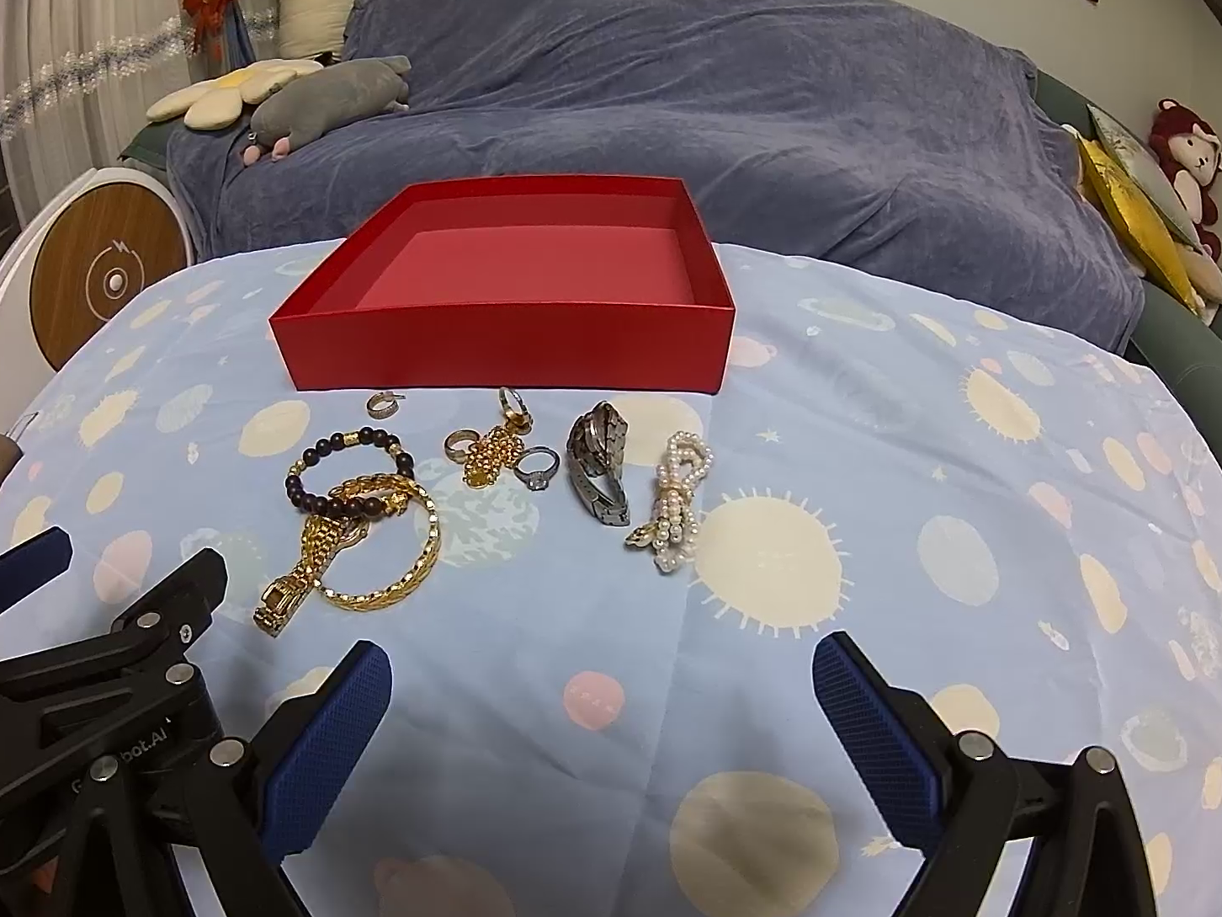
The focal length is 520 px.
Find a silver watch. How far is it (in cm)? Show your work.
Location: (597, 464)
Edges: (566, 465), (622, 464)
Span in pixels = √((622 − 566)² + (465 − 464)²) = 56 px
Real span ≈ 2.3 cm
Distance from the camera = focal length × real span / span in pixels = 520 × 2.3 / 56 = 21.4 cm
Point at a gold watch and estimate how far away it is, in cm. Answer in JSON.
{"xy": [303, 569], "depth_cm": 18.3}
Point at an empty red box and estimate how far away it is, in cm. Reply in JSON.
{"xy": [505, 338], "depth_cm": 23.7}
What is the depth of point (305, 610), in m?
0.174
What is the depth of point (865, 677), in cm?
8.8
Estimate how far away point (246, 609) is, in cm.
17.1
